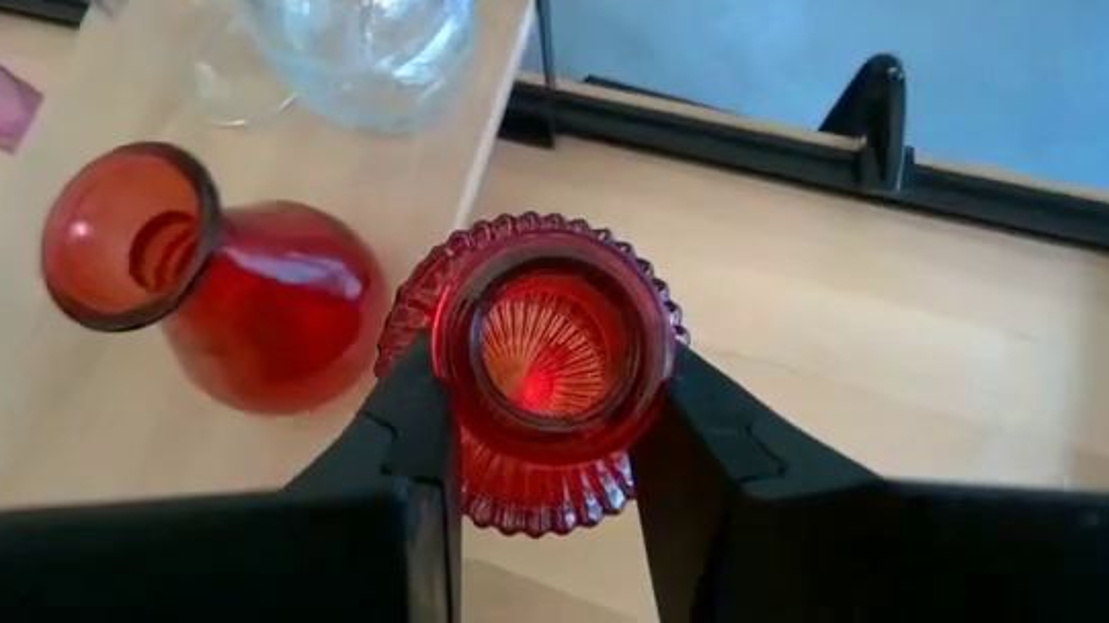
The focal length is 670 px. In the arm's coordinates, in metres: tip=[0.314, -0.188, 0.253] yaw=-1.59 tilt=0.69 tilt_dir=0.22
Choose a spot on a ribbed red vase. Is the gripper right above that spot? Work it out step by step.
Ribbed red vase: pixel (534, 357)
Going straight down, the gripper lands at: (534, 361)
Error right in the picture: about 0.002 m
Error up in the picture: about -0.001 m
Picture right, in the arm's axes = (cos(yaw), sin(yaw)) = (cos(-1.59), sin(-1.59)) = (-0.019, -1.000)
Picture up, in the arm's axes = (-sin(yaw), cos(yaw)) = (1.000, -0.019)
Move = error right * picture right + error up * picture up = 0.002 * (-0.019, -1.000) + (-0.001) * (1.000, -0.019) = (-0.001, -0.002) m
Goal = tip + move = (0.314, -0.188) + (-0.001, -0.002) = (0.313, -0.190) m
Distance to move = sqrt((-0.001)^2 + (-0.002)^2) = 0.002 m
Lined up (within 0.02 m)? 0.002 < 0.02, so yes
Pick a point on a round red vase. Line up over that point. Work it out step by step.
Round red vase: pixel (261, 304)
Going straight down, the gripper lands at: (534, 361)
Error right in the picture: about -0.069 m
Error up in the picture: about 0.021 m
Picture right, in the arm's axes = (cos(yaw), sin(yaw)) = (cos(-1.59), sin(-1.59)) = (-0.019, -1.000)
Picture up, in the arm's axes = (-sin(yaw), cos(yaw)) = (1.000, -0.019)
Move = error right * picture right + error up * picture up = -0.069 * (-0.019, -1.000) + 0.021 * (1.000, -0.019) = (0.022, 0.069) m
Goal = tip + move = (0.314, -0.188) + (0.022, 0.069) = (0.336, -0.119) m
Distance to move = sqrt(0.022^2 + 0.069^2) = 0.072 m
Lined up already (within 0.02 m)? 0.072 >= 0.02, so no
